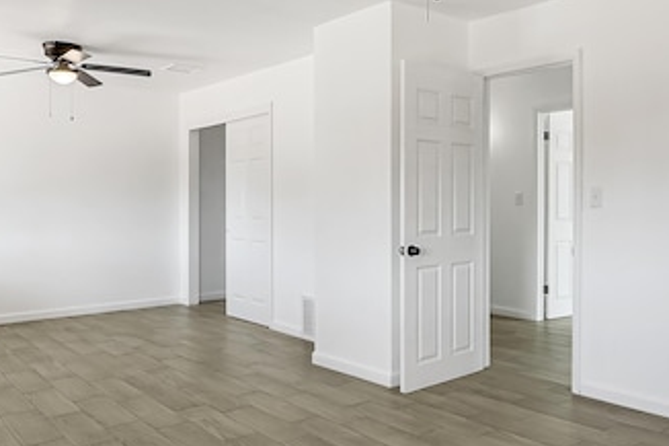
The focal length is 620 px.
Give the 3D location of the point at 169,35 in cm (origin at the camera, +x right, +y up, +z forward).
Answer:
(-128, 150, 516)

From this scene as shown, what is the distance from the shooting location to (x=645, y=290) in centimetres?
340

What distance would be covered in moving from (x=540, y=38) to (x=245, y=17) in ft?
6.93

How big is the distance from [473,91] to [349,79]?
89cm

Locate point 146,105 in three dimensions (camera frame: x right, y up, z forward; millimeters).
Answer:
(-2146, 1393, 7689)

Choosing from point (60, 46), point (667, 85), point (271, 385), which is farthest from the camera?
point (60, 46)

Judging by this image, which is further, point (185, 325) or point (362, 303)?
point (185, 325)

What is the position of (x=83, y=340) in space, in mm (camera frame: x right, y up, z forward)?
(-2199, -1042, 6038)

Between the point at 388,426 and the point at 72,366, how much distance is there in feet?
9.13

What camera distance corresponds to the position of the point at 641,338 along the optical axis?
3.43 meters

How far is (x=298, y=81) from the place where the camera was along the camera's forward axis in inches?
232

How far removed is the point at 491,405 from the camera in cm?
371

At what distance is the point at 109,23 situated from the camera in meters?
4.84

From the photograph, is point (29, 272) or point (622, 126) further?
point (29, 272)

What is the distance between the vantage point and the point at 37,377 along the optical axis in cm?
486

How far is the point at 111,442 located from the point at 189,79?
4.38m

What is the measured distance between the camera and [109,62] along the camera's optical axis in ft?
20.5

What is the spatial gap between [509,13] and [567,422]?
8.91 ft

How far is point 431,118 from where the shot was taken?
162 inches

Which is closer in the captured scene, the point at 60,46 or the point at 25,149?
the point at 60,46

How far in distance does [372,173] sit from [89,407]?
2263 mm

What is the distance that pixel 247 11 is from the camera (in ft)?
14.5

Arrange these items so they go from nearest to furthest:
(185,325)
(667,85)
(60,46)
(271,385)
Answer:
1. (667,85)
2. (271,385)
3. (60,46)
4. (185,325)
